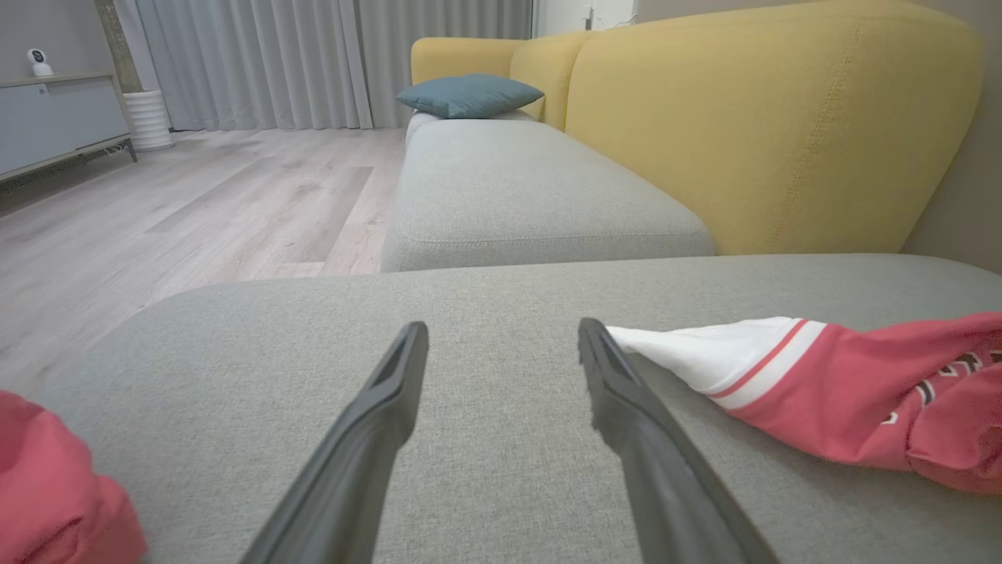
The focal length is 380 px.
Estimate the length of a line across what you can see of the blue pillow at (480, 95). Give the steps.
True size ≈ 64.6 cm
Edges: (397, 95), (542, 95)
Apparent size = 542 − 397 = 145 px
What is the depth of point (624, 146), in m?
1.040
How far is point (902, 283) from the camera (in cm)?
40.0
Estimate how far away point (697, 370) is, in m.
0.227
